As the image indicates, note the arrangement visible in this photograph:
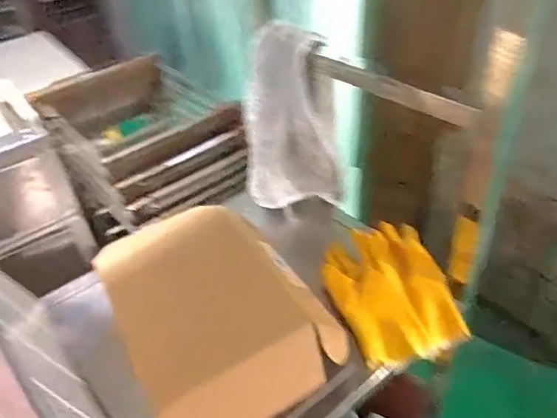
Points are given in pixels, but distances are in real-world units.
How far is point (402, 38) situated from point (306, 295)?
1043mm

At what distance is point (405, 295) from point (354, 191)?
1158mm

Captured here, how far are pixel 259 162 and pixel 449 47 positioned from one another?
32.53 inches

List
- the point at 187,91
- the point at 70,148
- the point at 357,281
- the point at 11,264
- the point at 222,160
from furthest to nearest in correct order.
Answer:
1. the point at 187,91
2. the point at 70,148
3. the point at 222,160
4. the point at 11,264
5. the point at 357,281

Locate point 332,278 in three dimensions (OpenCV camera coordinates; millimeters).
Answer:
(97, 125, 848)

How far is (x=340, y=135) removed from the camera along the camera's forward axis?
178.5 centimetres

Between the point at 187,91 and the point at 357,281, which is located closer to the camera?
the point at 357,281

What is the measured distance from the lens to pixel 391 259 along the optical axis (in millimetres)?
867

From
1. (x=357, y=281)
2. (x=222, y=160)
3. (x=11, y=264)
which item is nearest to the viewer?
(x=357, y=281)

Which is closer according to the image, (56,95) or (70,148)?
(70,148)

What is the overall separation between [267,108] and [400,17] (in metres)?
0.796

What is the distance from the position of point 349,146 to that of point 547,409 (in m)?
1.115

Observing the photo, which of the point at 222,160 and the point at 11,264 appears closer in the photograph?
the point at 11,264

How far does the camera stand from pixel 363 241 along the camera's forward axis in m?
0.897

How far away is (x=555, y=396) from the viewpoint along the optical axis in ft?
5.140

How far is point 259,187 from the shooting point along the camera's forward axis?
3.327ft

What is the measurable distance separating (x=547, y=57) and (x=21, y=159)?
54.15 inches

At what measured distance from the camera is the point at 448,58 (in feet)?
4.796

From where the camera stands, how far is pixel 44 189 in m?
0.916

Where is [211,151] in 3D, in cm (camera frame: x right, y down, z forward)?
(-16.8, -14.6, 119.2)

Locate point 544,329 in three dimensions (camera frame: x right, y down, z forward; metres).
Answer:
(0.855, 0.389, 1.527)

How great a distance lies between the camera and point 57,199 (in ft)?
3.106

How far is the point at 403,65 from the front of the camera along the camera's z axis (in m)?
1.547
